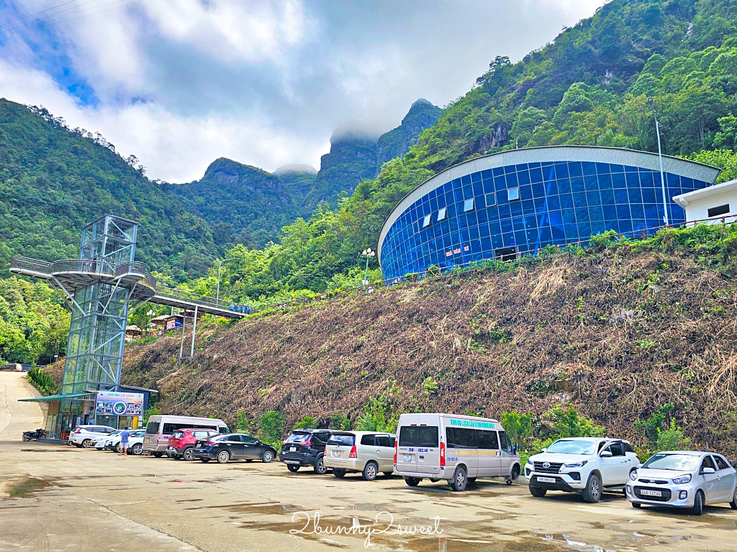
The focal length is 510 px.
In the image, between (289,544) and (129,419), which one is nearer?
(289,544)

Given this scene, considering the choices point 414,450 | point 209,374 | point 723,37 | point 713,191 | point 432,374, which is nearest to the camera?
point 414,450

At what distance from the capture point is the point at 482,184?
4322cm

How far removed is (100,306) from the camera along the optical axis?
38875mm

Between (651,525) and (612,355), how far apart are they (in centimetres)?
1257

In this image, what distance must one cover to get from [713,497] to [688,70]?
7119 centimetres

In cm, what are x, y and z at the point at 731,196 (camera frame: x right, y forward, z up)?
(2157, 3055, 471)

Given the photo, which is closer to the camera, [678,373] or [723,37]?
[678,373]

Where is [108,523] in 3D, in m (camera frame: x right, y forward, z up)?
(-4.01, 7.91, -3.81)

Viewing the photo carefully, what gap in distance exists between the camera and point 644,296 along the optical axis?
23344 millimetres

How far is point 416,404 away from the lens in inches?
949

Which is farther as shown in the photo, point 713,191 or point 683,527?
point 713,191

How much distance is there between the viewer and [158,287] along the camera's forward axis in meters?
46.6

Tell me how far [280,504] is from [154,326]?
6375cm

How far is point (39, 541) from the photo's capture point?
6.64 metres

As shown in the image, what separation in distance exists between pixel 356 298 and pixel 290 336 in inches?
217

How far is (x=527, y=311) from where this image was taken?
26.4 meters

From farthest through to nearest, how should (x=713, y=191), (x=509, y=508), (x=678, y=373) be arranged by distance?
(x=713, y=191)
(x=678, y=373)
(x=509, y=508)

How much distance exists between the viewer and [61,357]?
7825 centimetres

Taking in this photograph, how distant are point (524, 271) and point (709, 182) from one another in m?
21.5

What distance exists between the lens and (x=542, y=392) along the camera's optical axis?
70.4ft

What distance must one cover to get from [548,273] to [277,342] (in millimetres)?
19580

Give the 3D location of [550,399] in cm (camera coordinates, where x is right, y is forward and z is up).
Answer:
(740, 2086, -501)
